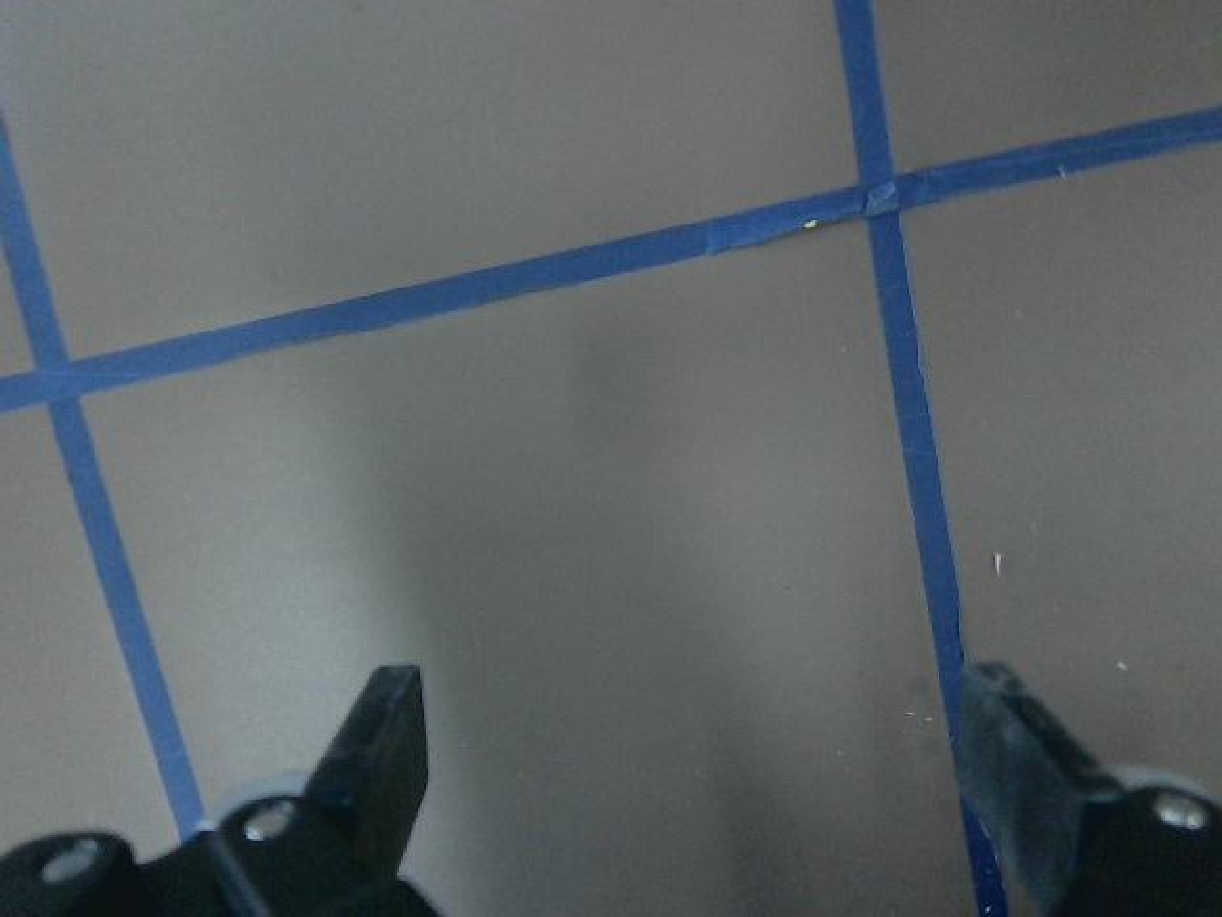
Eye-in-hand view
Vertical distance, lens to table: 26 centimetres
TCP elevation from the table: 11 centimetres
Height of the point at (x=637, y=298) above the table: 0 centimetres
